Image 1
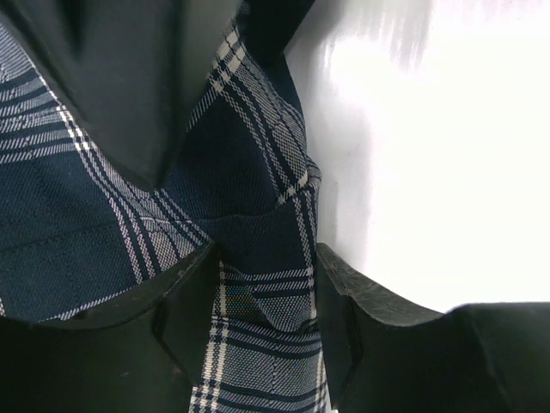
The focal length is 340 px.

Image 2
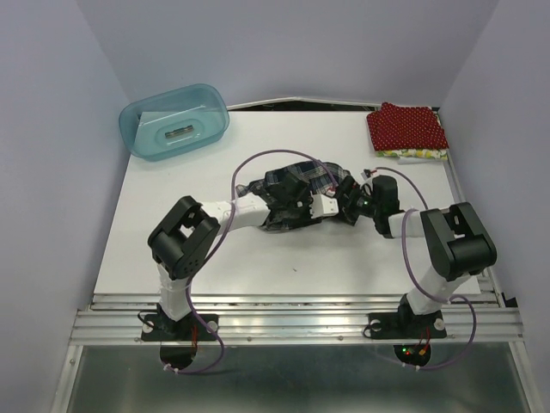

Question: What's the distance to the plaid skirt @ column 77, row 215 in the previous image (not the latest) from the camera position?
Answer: around 0.151 m

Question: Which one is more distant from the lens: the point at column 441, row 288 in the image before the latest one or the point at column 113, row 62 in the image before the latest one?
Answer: the point at column 441, row 288 in the image before the latest one

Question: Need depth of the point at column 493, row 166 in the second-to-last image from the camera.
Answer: around 0.141 m

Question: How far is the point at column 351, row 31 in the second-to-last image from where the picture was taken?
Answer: around 0.147 m

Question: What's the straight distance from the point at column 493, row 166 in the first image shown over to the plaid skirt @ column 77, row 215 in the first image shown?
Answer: around 0.181 m

